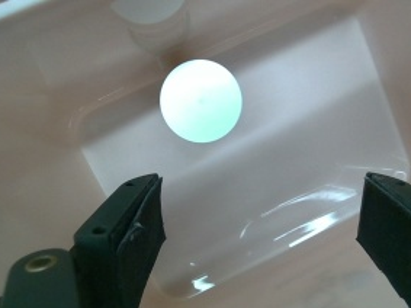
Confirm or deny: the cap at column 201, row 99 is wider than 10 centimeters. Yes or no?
no
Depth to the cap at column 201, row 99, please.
15.3 centimeters
